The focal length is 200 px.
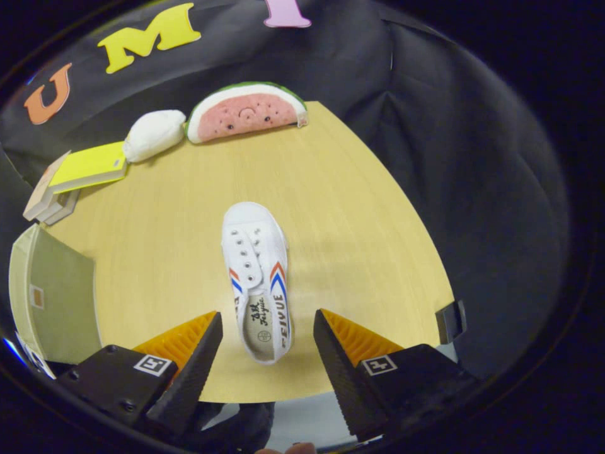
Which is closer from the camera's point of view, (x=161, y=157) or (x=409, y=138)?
(x=161, y=157)

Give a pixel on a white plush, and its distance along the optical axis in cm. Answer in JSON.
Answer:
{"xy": [154, 134], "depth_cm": 34.0}

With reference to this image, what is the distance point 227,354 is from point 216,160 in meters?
0.424

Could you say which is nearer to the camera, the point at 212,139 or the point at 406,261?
the point at 406,261

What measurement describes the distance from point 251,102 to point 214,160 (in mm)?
179

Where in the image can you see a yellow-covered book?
(89, 167)

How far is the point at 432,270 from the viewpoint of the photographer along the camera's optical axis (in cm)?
25.4

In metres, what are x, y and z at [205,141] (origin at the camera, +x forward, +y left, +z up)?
(0.428, 0.236, 0.253)

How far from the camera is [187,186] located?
35.7 cm

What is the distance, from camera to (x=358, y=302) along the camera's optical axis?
9.37 inches

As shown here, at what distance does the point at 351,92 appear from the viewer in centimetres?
63.1

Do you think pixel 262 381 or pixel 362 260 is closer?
pixel 262 381

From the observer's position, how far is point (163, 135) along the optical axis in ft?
1.170

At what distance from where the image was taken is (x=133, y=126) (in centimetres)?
32.0

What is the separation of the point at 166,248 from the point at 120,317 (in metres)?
0.177

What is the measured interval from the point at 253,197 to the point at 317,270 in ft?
0.589

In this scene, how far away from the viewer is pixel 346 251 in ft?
0.914

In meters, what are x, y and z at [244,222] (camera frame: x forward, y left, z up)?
(0.261, 0.076, 0.007)

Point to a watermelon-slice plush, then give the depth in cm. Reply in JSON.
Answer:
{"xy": [246, 112], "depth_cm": 37.5}

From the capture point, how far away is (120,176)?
357 mm

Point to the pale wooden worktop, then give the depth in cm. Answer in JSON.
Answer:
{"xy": [359, 221], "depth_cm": 30.6}
